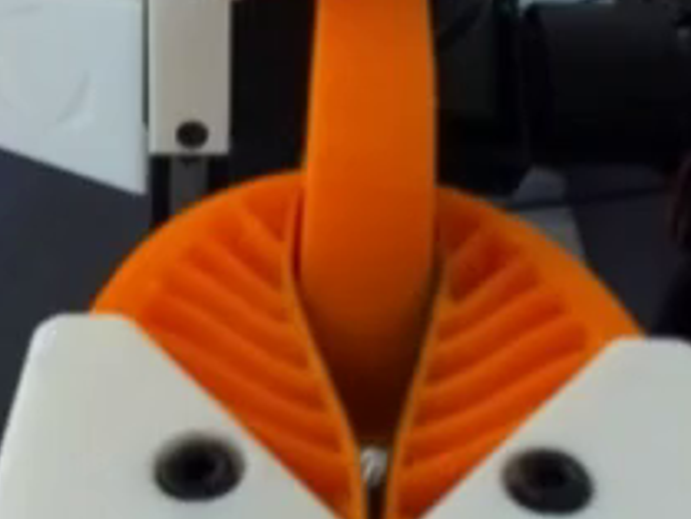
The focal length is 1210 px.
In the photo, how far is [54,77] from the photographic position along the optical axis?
324 millimetres

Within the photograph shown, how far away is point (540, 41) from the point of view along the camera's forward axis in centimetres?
43.7

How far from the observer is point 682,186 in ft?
1.481

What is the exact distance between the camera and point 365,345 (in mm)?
145

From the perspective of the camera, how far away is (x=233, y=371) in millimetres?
130

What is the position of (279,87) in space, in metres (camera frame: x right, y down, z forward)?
(-0.016, -0.042, 0.293)

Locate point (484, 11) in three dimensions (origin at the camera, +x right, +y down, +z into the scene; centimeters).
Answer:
(4.3, -7.8, 37.3)

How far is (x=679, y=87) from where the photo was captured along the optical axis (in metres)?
0.434

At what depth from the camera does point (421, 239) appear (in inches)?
5.71

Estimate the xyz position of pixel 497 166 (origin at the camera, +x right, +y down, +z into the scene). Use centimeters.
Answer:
(5.4, -3.3, 43.2)

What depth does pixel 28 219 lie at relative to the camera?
2.767m

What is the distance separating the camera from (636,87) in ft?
1.420
